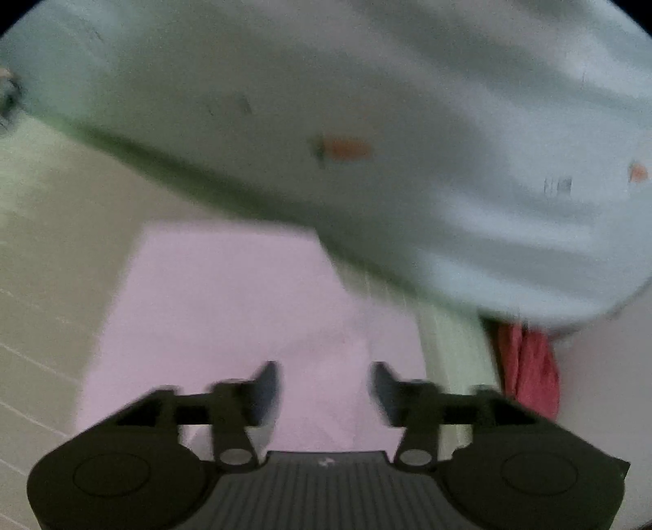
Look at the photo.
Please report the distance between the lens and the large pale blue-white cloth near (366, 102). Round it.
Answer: 0.26 m
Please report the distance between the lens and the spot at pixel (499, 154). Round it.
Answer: 0.30 m
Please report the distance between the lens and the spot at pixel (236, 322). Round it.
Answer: 0.28 m
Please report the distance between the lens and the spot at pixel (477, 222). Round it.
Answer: 0.38 m
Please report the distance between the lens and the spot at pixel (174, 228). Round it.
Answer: 0.31 m
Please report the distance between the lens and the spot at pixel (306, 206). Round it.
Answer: 0.39 m
